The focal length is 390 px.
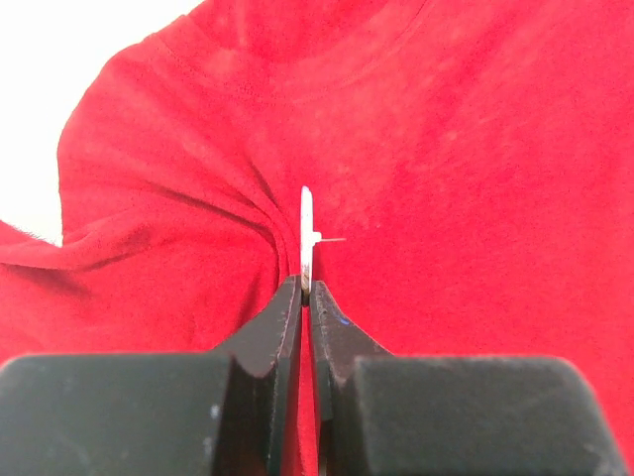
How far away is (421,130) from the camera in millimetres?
210

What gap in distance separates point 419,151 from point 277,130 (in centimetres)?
7.9

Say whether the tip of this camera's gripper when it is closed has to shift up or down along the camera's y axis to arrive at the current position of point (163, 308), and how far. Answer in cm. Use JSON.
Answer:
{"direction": "down", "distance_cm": 2.0}

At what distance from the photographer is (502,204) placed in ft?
0.673

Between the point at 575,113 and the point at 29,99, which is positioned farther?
the point at 29,99

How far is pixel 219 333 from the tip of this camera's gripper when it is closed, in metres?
0.090

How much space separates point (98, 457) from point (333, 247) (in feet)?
0.616

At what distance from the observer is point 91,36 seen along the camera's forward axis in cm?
23.3

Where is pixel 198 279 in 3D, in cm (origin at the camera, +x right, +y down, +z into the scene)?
(-6.3, 2.1, 22.0)

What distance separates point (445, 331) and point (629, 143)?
5.35 inches

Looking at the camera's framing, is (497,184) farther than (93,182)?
No

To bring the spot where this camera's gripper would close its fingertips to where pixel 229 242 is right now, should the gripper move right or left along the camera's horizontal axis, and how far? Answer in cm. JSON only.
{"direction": "left", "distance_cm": 4.4}

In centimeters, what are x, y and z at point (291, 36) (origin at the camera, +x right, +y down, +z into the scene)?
(-1.0, -11.6, 21.8)

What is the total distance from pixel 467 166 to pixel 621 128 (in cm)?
8.0

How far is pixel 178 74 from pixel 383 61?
11.6cm

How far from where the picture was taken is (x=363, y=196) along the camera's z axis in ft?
0.699

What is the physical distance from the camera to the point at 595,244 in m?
0.200

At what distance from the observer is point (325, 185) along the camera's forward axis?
0.215 metres

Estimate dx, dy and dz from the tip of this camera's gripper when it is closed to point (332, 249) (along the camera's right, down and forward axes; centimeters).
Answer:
(1.4, -1.4, 6.5)

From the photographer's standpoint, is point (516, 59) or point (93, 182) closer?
point (516, 59)

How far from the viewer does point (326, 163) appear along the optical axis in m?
0.215

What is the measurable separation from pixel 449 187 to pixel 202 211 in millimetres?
137

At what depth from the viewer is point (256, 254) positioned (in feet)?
0.711

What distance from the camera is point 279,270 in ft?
0.702

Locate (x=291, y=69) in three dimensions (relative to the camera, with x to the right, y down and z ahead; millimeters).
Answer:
(-10, -97, 219)
